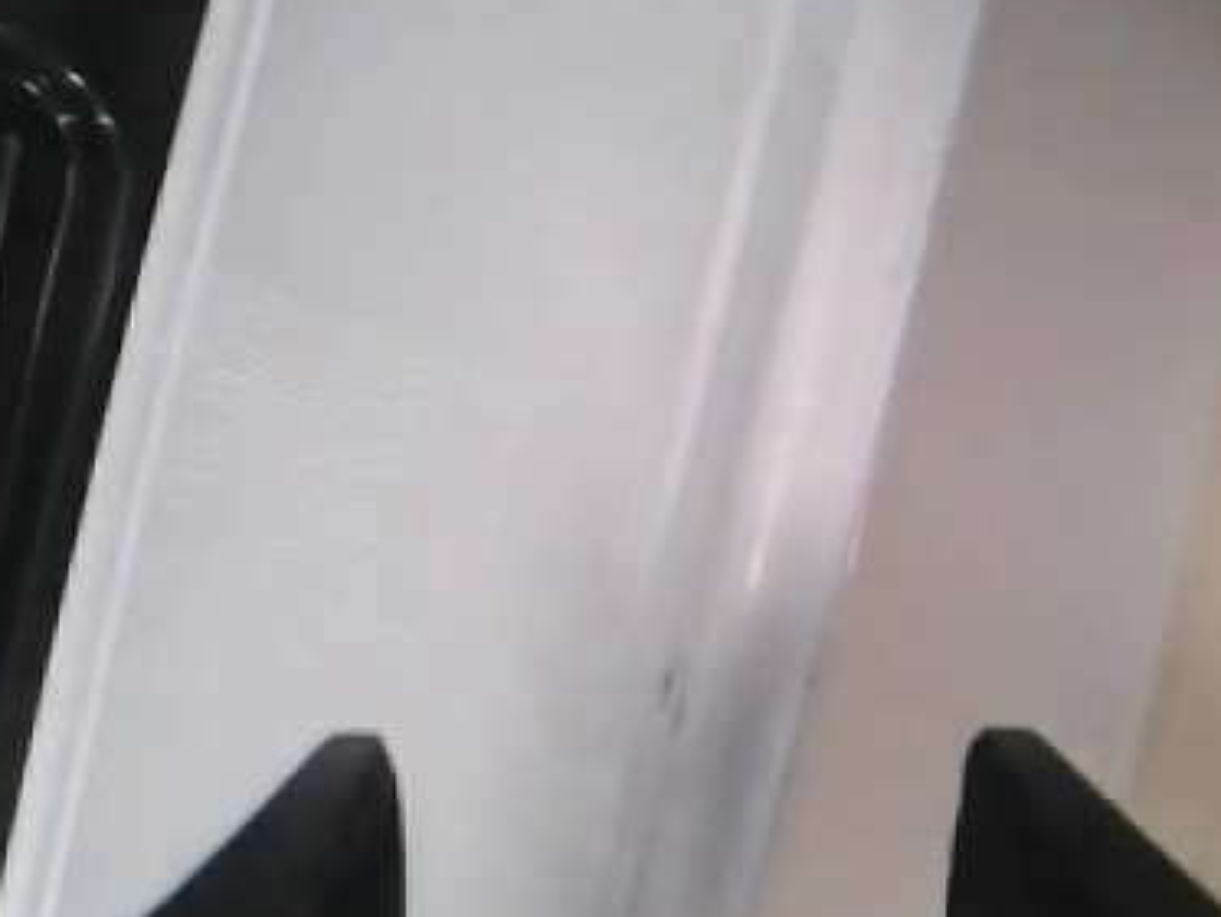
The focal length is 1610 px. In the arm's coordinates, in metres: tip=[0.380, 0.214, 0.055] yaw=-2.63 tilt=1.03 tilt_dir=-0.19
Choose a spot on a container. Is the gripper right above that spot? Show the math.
Container: at (531, 286)
Where the gripper would land: (1195, 843)
Gap right in the image ≈ -0.036 m
Gap up in the image ≈ 0.053 m
Image right, in the arm's axes = (cos(yaw), sin(yaw)) = (cos(-2.63), sin(-2.63)) = (-0.872, -0.490)
Image up, in the arm's axes = (-sin(yaw), cos(yaw)) = (0.490, -0.872)
Move = gap right · image right + gap up · image up = -0.036 · (-0.872, -0.490) + 0.053 · (0.490, -0.872) = (0.057, -0.029) m
Goal = tip + move = (0.380, 0.214) + (0.057, -0.029) = (0.437, 0.185) m
Length of the move = √(0.057² + (-0.029)²) = 0.064 m
Lined up (within 0.02 m)? 0.064 ≥ 0.02, so no
